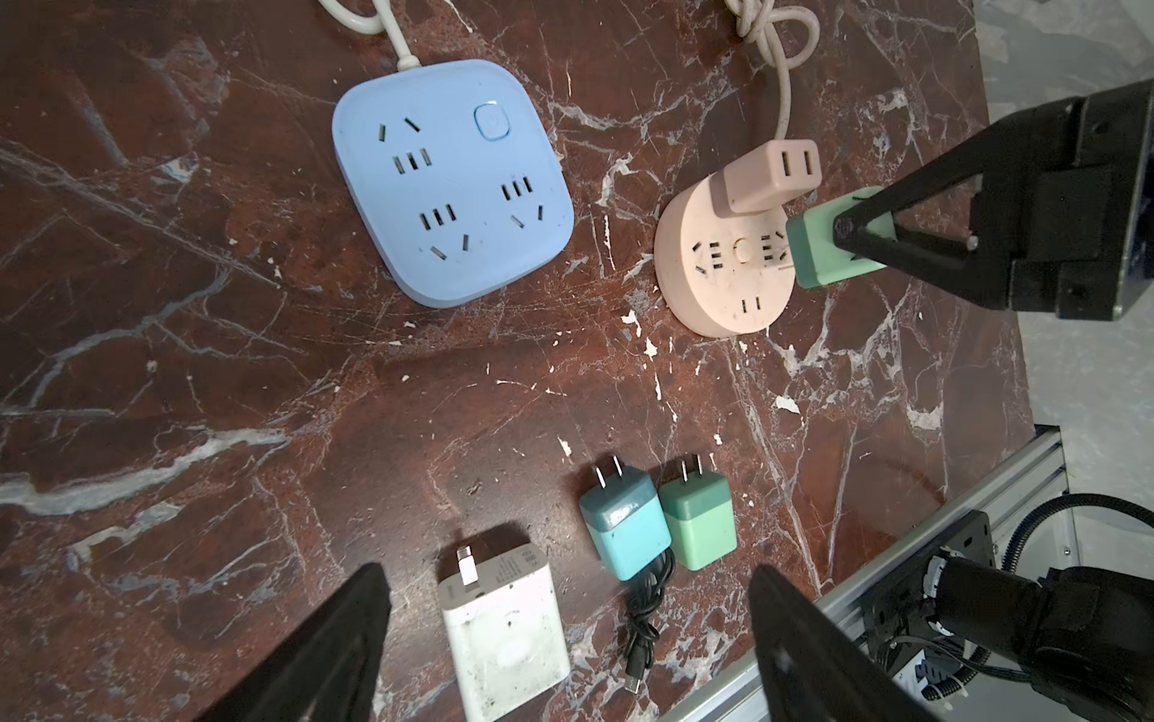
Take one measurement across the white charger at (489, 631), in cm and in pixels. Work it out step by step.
Actual size ~ 5.3 cm
Opposite edges: (449, 640), (559, 616)
Apparent size = sqrt((559 - 449)**2 + (640 - 616)**2) = 113 px
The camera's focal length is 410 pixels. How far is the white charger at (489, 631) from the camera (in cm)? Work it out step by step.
Distance = focal length * actual size / apparent size = 410 * 5.3 / 113 = 19.2 cm
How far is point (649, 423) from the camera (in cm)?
26.8
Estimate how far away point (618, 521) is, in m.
0.225
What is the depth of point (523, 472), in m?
0.233
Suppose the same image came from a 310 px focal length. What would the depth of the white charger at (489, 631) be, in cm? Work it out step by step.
Distance = focal length * actual size / apparent size = 310 * 5.3 / 113 = 14.5 cm
